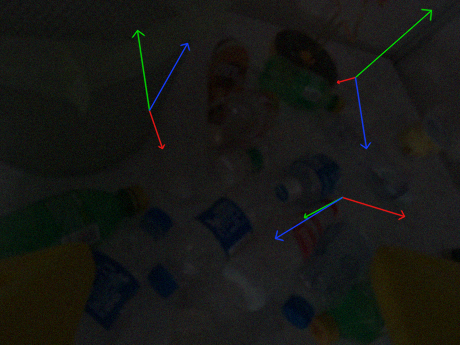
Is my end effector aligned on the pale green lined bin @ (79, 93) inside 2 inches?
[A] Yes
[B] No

B

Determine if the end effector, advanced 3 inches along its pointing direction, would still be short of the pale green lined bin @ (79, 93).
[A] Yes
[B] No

A

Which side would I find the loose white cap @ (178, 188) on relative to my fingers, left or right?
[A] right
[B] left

B

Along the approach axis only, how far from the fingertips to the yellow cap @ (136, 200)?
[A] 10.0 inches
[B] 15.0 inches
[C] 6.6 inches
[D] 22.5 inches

C

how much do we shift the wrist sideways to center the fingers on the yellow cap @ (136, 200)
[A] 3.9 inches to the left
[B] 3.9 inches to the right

A

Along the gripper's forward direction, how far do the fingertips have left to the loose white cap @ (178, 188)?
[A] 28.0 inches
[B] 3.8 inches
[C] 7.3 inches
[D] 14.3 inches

C

